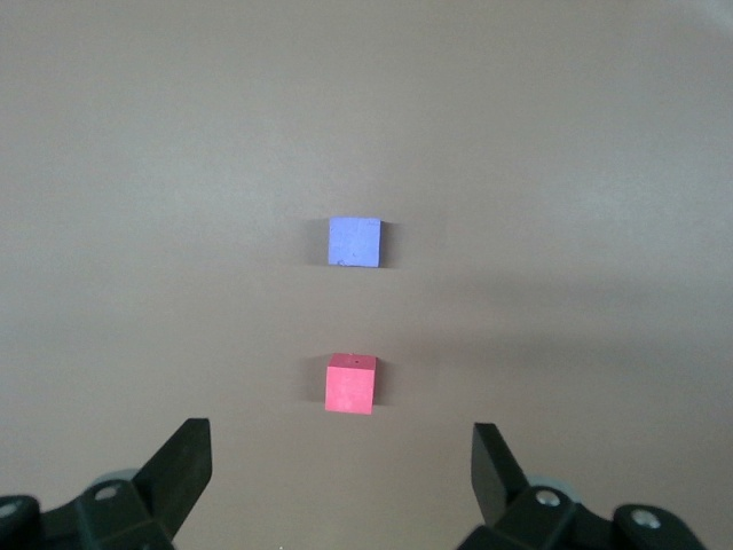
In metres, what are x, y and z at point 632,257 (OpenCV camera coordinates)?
(0.349, -0.030, 0.586)

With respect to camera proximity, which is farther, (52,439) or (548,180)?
(52,439)

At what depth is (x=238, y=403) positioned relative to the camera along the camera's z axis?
2.076 ft

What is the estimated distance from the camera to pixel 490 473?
127 mm

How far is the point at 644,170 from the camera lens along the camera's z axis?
573 mm

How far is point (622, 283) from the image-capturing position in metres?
0.590

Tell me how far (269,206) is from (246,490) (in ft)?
1.357

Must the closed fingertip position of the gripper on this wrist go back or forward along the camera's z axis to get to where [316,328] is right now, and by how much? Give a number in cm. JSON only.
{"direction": "forward", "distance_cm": 45.1}

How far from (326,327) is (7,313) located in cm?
46.1

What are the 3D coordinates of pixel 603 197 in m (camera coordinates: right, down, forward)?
(0.306, -0.108, 0.579)

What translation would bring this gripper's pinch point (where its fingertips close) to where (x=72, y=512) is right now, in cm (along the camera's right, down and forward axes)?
(-5.9, -0.8, -6.1)

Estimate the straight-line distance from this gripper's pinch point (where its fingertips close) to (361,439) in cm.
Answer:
49.4

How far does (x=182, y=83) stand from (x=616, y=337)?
2.216 feet

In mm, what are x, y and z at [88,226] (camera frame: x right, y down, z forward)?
(-392, -75, 613)

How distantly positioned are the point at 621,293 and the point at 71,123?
2.553ft

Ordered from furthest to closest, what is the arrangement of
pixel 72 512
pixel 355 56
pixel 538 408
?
pixel 538 408
pixel 355 56
pixel 72 512

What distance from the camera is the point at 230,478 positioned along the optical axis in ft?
2.120

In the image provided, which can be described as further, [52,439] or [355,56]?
[52,439]

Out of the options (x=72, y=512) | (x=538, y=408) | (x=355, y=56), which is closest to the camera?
(x=72, y=512)

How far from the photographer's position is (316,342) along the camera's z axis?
61.7 centimetres

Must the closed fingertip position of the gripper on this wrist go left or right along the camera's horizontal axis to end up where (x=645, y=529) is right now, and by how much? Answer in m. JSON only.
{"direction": "right", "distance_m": 0.068}

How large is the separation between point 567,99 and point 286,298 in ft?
1.485

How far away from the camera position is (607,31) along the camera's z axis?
1.826 ft

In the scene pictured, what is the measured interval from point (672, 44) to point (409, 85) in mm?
334

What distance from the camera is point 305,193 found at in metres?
0.595

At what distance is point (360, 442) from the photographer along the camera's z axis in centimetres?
63.1

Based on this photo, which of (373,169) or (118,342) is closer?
(373,169)
